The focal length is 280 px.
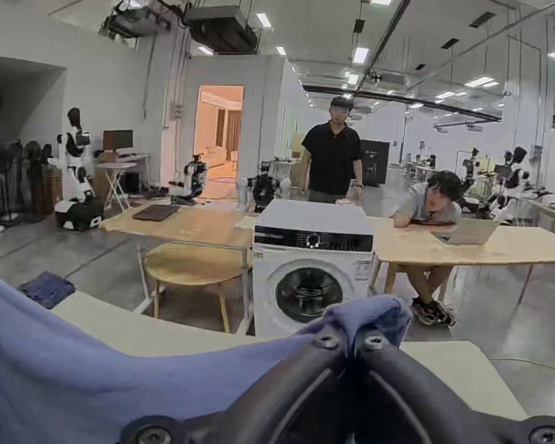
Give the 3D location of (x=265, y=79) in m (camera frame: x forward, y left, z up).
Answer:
(5.656, 0.383, 3.064)

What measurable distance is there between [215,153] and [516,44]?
25.167ft

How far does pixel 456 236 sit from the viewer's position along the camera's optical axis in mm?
1341

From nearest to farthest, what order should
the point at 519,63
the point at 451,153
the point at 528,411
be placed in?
1. the point at 528,411
2. the point at 519,63
3. the point at 451,153

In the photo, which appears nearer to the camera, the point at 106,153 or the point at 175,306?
the point at 175,306

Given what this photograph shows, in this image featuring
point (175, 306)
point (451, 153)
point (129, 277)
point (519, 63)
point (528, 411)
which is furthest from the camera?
point (451, 153)

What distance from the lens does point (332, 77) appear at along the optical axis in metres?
8.348

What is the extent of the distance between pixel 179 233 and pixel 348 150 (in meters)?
1.518

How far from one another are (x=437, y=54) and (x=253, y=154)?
23.015 feet

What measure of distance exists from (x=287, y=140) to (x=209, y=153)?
6.652 ft

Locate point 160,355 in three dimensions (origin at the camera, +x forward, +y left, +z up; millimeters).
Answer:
(845, 411, -439)

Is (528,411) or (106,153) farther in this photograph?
(106,153)

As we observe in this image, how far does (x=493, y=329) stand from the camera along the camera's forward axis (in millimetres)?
1603

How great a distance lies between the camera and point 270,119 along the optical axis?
5921 mm

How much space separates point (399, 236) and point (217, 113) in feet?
19.797

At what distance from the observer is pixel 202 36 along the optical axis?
4.572 meters

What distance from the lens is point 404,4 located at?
3.078 meters

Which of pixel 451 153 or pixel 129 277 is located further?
pixel 451 153

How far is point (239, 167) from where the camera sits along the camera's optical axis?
20.605ft

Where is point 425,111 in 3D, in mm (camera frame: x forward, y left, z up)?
(6942, -4191, 3267)

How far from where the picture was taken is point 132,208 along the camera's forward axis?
1.827 m

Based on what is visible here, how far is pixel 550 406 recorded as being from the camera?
81.2 centimetres

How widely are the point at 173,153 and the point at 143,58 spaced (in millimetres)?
2274
